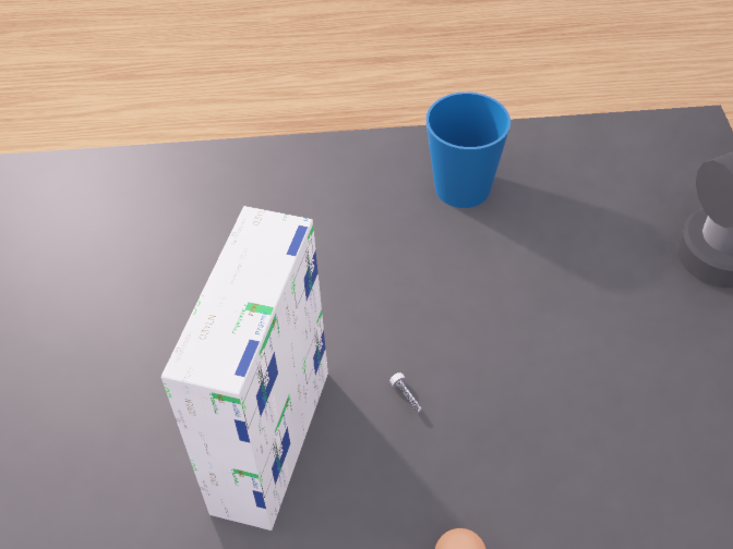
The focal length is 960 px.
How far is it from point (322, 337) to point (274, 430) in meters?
0.127

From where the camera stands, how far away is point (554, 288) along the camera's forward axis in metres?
0.978

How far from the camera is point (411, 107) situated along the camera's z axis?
7.062ft

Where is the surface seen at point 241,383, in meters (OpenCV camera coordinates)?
(-0.085, 0.075, 0.653)

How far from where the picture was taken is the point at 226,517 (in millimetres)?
826

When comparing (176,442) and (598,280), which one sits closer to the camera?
(176,442)

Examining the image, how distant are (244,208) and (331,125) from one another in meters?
1.393

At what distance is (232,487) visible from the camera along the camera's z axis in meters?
0.772

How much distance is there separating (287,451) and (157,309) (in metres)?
0.240

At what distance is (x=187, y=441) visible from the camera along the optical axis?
2.390ft

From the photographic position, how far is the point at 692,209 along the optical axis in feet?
3.418

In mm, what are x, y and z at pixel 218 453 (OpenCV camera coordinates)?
(-112, 136, 730)

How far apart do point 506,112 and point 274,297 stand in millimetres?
410

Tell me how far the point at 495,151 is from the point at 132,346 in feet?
1.361

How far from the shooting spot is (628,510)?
32.45 inches

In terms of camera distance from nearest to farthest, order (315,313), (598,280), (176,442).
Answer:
1. (315,313)
2. (176,442)
3. (598,280)

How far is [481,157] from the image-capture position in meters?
0.977

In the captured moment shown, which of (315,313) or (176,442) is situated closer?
(315,313)

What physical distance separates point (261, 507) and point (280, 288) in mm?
200

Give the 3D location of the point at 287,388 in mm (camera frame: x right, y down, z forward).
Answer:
(-64, 92, 776)

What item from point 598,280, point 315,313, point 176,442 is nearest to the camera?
point 315,313

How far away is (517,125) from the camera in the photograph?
1.132 metres
